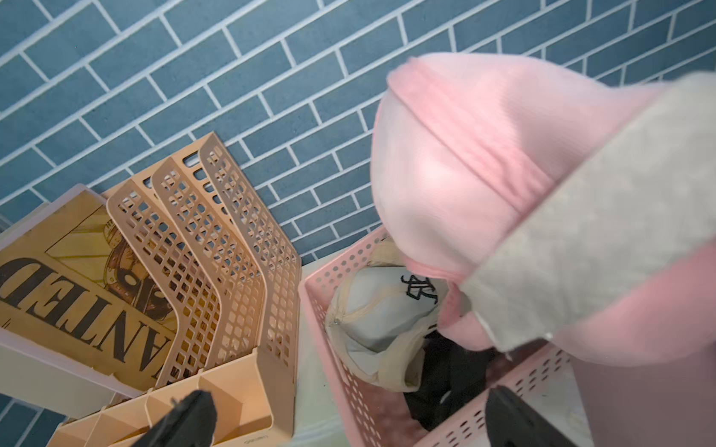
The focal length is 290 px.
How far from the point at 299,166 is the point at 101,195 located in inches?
12.47

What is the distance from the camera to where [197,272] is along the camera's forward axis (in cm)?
51.9

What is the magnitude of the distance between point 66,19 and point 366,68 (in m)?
0.36

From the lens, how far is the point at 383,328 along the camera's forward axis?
34.6cm

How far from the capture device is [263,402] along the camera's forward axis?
380 millimetres

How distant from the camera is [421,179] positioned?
105 millimetres

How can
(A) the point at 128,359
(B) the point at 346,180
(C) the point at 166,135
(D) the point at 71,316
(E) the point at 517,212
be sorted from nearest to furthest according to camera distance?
1. (E) the point at 517,212
2. (D) the point at 71,316
3. (A) the point at 128,359
4. (C) the point at 166,135
5. (B) the point at 346,180

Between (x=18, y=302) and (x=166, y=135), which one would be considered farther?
(x=166, y=135)

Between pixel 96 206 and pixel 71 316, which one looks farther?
pixel 96 206

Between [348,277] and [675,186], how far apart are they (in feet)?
1.17

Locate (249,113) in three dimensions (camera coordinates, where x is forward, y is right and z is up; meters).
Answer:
(0.428, -0.164, 0.152)

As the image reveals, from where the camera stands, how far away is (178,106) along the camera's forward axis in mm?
401

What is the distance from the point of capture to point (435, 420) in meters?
0.26

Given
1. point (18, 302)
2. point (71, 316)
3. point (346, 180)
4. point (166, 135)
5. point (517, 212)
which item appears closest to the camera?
point (517, 212)

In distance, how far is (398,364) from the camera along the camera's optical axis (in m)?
0.26

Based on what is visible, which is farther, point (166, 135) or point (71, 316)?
point (166, 135)

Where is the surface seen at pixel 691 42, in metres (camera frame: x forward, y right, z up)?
(0.471, 0.517, 0.263)

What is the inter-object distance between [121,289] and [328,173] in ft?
1.16

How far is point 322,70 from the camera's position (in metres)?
0.41

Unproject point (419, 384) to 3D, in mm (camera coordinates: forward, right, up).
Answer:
(268, 57, -142)

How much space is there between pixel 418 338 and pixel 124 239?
47.7cm

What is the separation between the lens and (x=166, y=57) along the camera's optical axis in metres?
0.36

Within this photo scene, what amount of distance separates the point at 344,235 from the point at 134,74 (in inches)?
15.70
